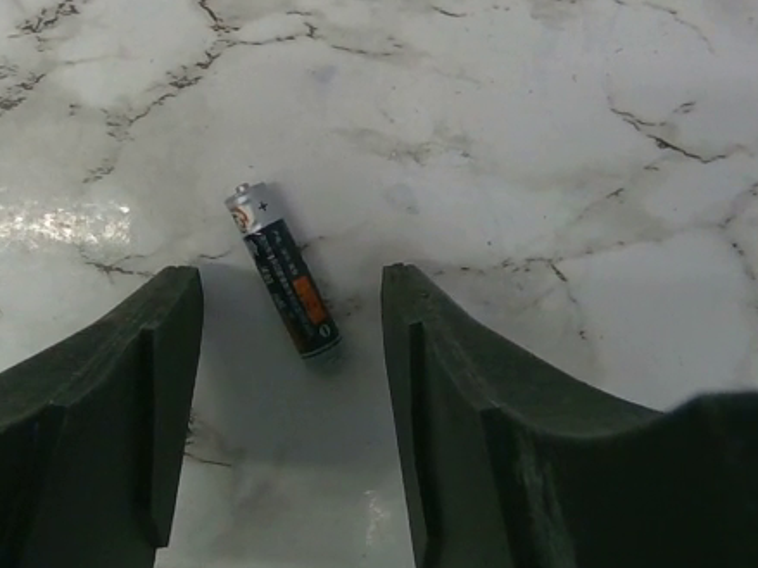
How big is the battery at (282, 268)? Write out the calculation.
True span ≈ 4.0 cm
Edges: (243, 186), (323, 352)
Span in pixels = √((323 - 243)² + (352 - 186)²) = 184 px
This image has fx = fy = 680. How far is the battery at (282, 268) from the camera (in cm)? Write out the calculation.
Distance = focal length × true span / span in pixels = 680 × 4.0 / 184 = 14.8 cm
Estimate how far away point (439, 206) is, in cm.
15.4
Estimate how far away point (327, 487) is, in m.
0.153
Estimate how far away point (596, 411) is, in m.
0.068
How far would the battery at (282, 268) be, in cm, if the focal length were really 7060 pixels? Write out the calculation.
Distance = focal length × true span / span in pixels = 7060 × 4.0 / 184 = 153.5 cm
